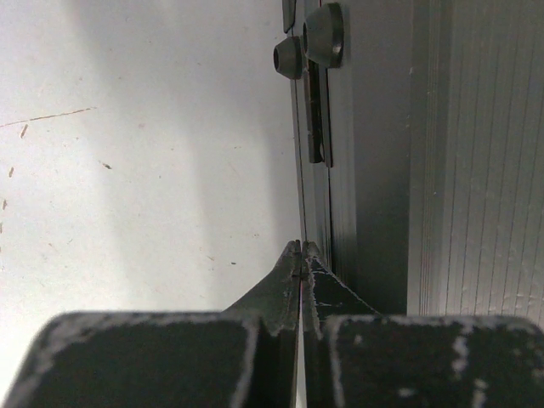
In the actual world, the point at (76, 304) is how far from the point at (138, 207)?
The real-world distance between the point at (76, 304) and the point at (138, 207) is approximately 0.060 meters.
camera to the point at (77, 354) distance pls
The distance from the camera to the point at (77, 354) is 0.034 meters.
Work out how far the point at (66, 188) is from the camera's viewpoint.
The depth at the point at (66, 188) is 0.174 meters.
